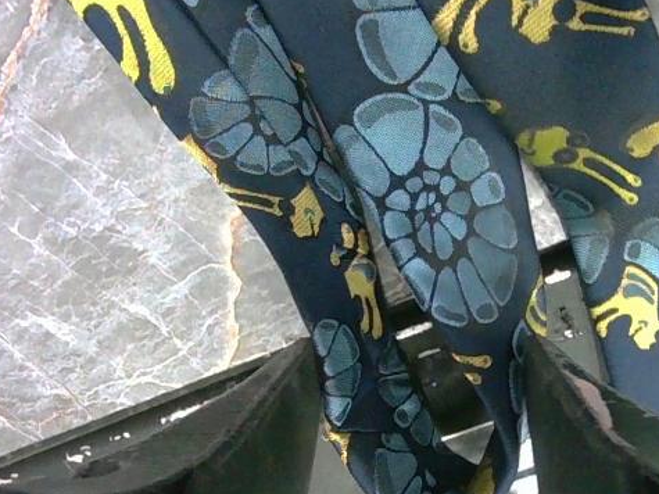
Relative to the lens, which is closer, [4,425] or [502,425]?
[502,425]

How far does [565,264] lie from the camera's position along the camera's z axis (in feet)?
0.51

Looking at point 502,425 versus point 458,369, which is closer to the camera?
point 502,425

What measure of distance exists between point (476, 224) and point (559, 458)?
56mm

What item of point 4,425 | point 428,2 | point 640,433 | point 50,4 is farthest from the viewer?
point 4,425

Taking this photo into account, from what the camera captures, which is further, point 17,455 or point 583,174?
point 17,455

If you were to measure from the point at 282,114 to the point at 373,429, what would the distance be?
0.08m

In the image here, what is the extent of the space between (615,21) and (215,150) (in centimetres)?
9.0

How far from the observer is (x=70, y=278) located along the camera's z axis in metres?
0.17

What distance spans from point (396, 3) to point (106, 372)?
0.13 meters

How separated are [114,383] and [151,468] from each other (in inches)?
4.45

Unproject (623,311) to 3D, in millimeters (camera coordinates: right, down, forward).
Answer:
(76, 17, 145)

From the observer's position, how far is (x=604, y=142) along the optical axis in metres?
0.13

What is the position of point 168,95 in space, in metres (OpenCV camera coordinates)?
(-0.034, -0.032, 0.137)

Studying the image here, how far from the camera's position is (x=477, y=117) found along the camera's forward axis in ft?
0.44

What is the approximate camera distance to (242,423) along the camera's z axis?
0.309 feet

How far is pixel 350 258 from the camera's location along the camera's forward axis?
146 mm

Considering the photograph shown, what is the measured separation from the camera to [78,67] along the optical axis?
15.3 cm

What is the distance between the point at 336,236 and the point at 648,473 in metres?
0.09

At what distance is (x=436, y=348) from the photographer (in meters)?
0.17

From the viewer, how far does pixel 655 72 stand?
0.12 meters

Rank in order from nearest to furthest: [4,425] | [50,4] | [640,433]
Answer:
[640,433], [50,4], [4,425]

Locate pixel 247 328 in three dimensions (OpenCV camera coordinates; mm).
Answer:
(-22, 23, 172)
